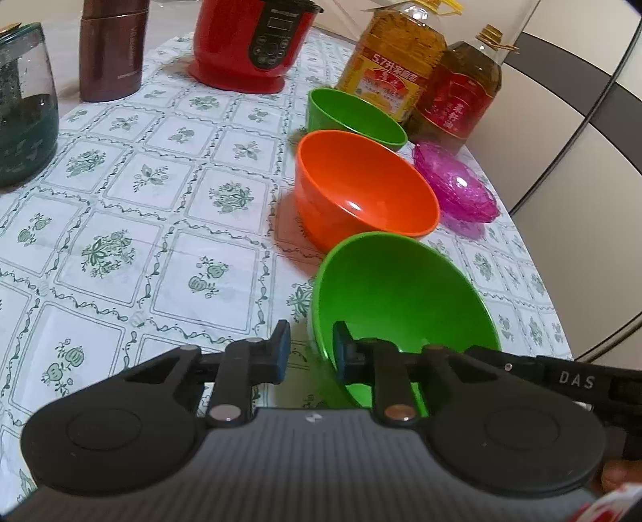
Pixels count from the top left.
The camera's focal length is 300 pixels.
camera-to-pixel [122, 234] distance	216 millimetres.
depth at pixel [486, 434]	46 millimetres.
pixel [226, 396] compared to pixel [439, 182], nearer	Pixel [226, 396].
distance camera to pixel [334, 412]	61 millimetres.
